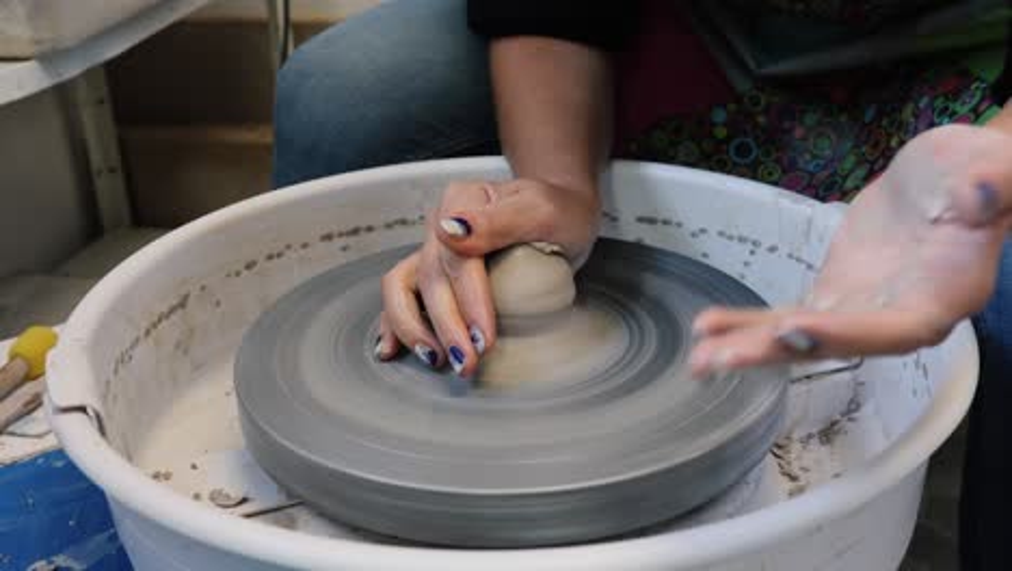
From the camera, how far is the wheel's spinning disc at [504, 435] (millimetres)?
882 mm

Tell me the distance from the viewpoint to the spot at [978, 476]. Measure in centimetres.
99.3 cm

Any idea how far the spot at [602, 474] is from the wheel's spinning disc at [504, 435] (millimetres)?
68 mm

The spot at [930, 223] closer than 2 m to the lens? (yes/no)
yes

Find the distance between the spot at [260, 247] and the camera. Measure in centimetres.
114.0 cm

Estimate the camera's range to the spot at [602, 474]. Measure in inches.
33.1 in

